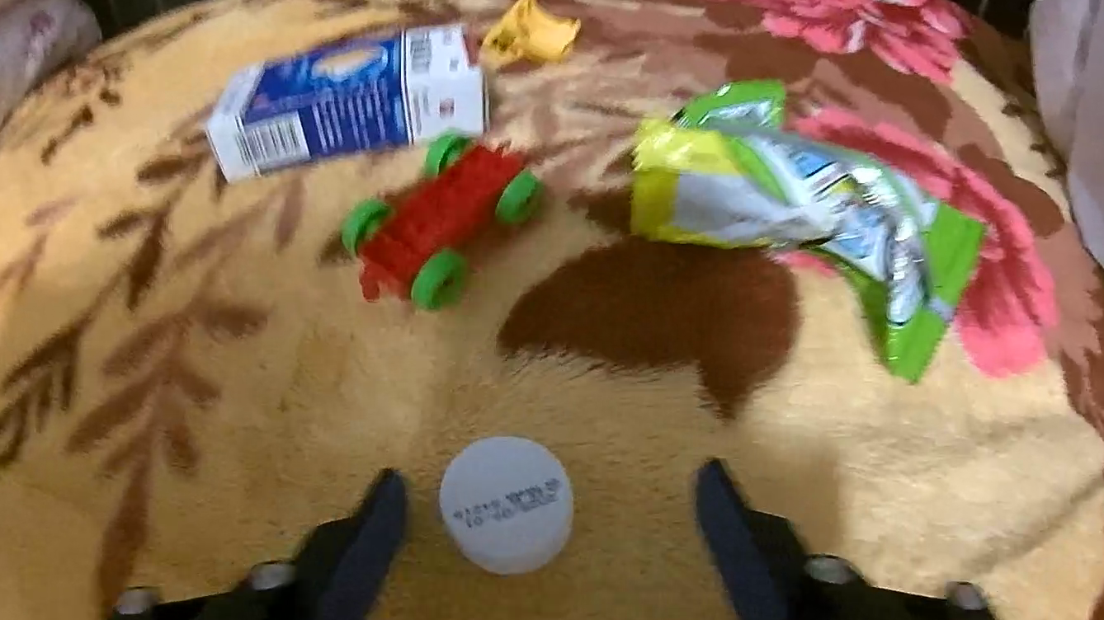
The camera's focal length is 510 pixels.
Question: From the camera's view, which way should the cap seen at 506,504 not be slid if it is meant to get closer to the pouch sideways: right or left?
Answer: left

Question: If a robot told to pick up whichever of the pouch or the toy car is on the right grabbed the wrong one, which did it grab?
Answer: the toy car

